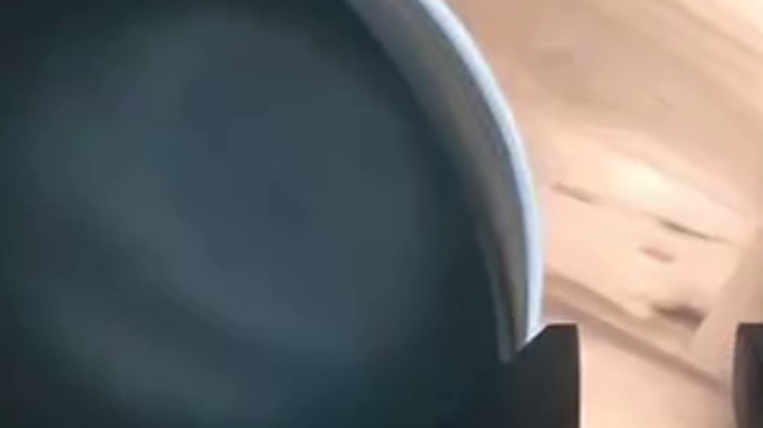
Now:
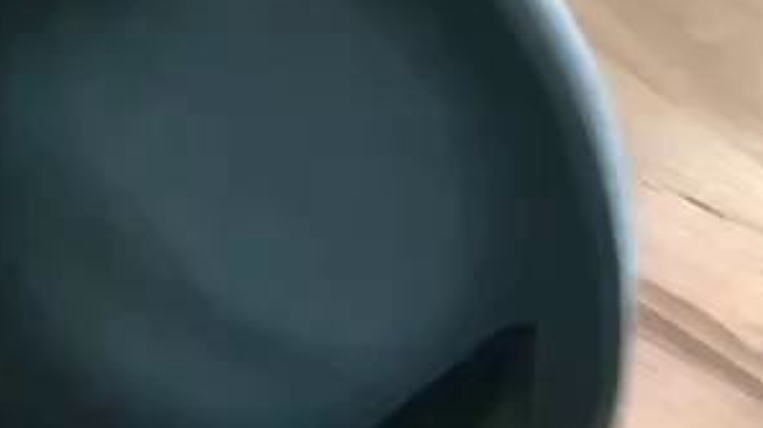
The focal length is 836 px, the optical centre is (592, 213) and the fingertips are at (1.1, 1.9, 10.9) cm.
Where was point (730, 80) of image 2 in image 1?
[578, 79]
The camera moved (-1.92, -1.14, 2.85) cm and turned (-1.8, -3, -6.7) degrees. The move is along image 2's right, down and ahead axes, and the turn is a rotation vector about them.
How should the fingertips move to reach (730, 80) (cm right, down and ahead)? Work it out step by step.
In image 1: (578, 79)
Lens distortion: small
Corrected for the turn = (578, 79) rotated by (1.8, 3, 6.7) degrees = (639, 54)
Shift in x = 639 - 730 = -91 px
Pixels from centre = 639 - 592 = 47 px
Depth = (focal length * move right - pixels from centre * move ahead) / shift = (836 * (-1.92) - 47 * 2.85) / (-91) = (-1605.12 - 133.95) / (-91) = -1739.07 / (-91) = 19.1 cm
Right of the camera = (x - centre x) * depth / focal length = (730 - 592) * 19.1 / 836 = 3.2 cm
Down from the camera = (y - centre y) * depth / focal length = (80 - 213) * 19.1 / 836 = -3.0 cm
From the fingertips = (right, down, depth) - fingertips = (3.2, -3.0, 19.1) - (1.1, 1.9, 10.9) = (2.1, -4.9, 8.2) cm
Is that point where the fingertips would close? no
